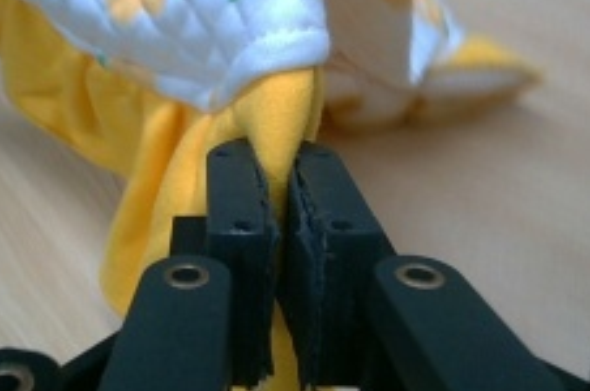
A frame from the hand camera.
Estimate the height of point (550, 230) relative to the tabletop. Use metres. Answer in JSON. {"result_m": 0.000}
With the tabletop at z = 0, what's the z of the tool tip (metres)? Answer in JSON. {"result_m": 0.095}
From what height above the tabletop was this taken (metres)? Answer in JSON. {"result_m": 0.188}
